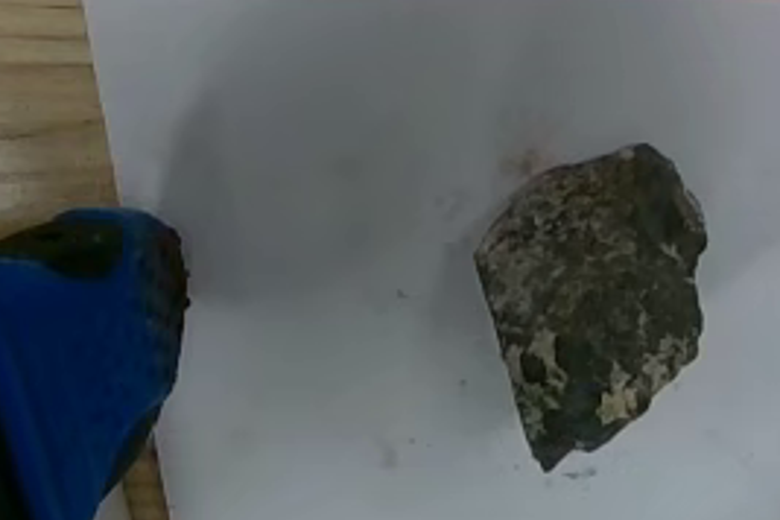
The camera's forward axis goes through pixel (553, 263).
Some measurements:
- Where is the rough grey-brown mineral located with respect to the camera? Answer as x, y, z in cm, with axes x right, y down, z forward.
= (0.3, -0.1, 10.4)
